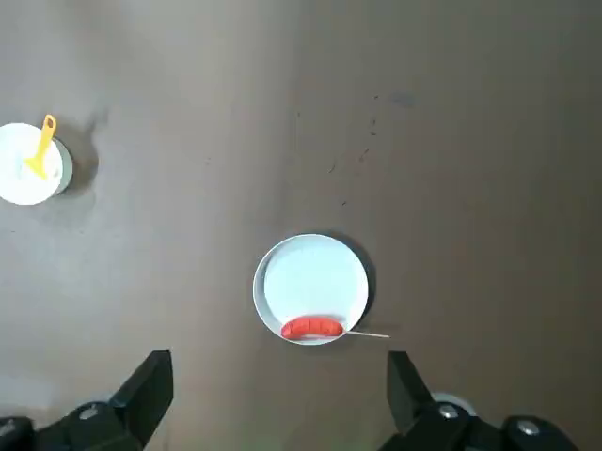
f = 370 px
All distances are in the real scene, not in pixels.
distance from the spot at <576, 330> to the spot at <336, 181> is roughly 47.5 cm
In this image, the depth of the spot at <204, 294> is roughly 60.2 cm.
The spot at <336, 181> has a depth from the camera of 57.9 cm.
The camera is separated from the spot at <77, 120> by 56.8 cm.
